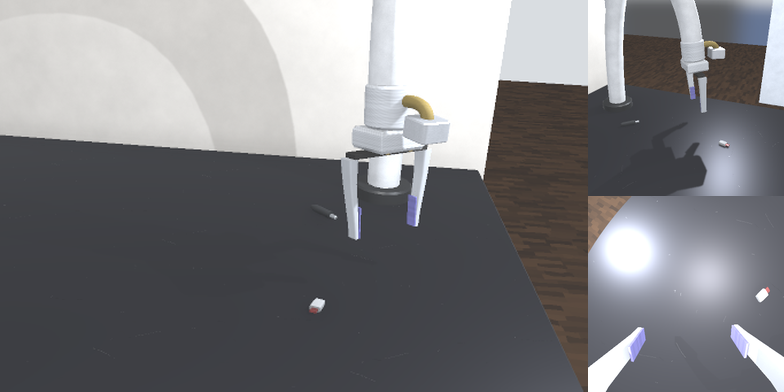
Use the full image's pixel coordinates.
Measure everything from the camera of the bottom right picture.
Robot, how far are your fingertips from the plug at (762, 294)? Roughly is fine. Around 13 centimeters.
